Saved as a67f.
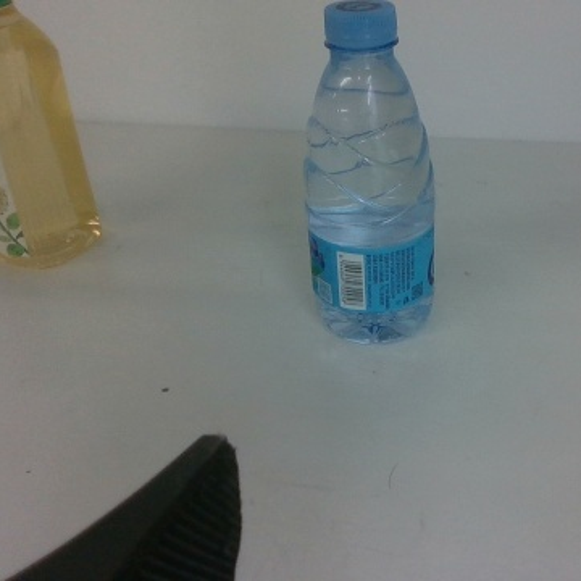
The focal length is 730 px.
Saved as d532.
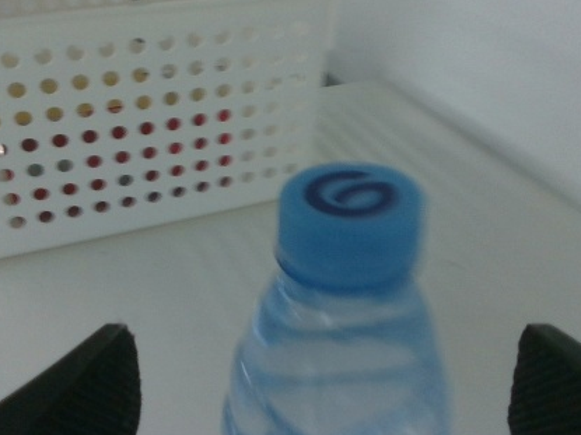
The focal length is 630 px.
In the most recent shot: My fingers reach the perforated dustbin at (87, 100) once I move 117 millimetres to the left, 4 millimetres up and 228 millimetres forward.
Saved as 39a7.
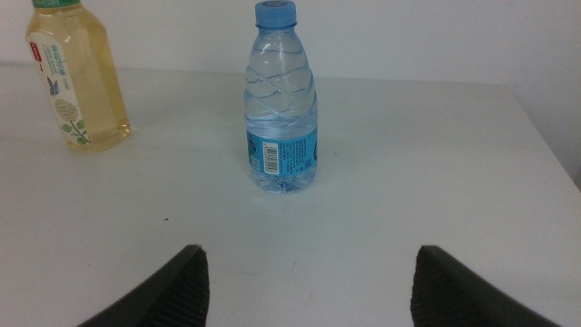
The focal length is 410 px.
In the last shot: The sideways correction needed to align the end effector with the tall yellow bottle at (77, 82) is 221 millimetres to the left.
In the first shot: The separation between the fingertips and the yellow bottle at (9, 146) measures 385 millimetres.
